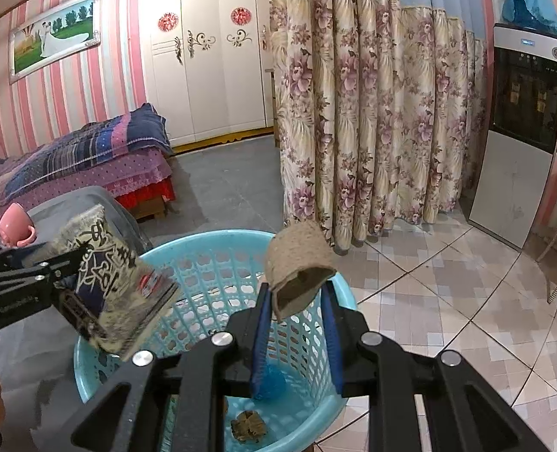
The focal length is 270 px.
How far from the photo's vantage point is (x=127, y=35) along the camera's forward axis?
207.2cm

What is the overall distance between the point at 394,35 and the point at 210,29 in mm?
2210

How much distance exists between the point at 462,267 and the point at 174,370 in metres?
1.108

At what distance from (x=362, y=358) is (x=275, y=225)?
46.65 inches

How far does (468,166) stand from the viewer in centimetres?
118.5

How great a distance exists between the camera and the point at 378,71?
68.1 centimetres

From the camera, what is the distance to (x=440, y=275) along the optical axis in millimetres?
857

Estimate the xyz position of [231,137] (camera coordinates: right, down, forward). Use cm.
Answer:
(-50.6, -93.9, 268.3)

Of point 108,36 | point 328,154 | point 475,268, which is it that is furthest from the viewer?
point 108,36

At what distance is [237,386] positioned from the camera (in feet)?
0.216

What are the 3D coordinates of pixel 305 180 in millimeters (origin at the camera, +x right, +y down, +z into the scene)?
(80, -137, 789)

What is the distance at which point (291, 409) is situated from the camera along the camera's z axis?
0.315m

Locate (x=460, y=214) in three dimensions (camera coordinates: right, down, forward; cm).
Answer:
(97.8, -5.7, 118.7)

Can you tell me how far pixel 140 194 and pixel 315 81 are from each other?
1.041m

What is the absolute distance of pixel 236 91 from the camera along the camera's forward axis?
2.483 m

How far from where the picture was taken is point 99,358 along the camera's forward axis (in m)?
0.177

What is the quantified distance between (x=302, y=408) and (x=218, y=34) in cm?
289.0

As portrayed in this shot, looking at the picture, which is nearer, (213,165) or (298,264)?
(298,264)

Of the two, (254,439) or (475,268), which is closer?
(254,439)

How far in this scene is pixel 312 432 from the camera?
0.366 ft

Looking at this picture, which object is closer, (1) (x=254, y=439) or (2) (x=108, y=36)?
(1) (x=254, y=439)

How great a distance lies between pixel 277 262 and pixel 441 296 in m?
0.892

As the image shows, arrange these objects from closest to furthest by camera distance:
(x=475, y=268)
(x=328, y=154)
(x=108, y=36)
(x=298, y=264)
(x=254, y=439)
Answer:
(x=298, y=264) < (x=254, y=439) < (x=328, y=154) < (x=475, y=268) < (x=108, y=36)
